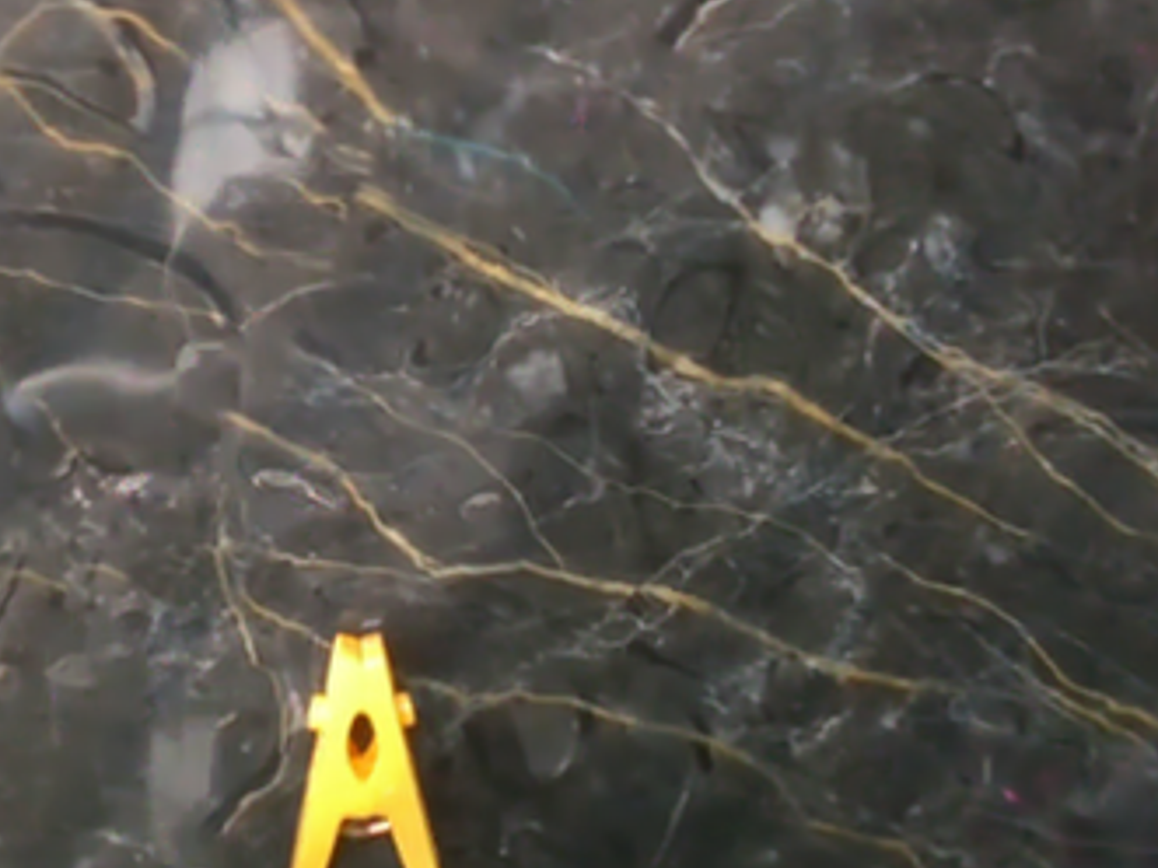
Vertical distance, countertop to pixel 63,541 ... 0.0 inches.
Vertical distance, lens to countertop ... 9.7 inches.
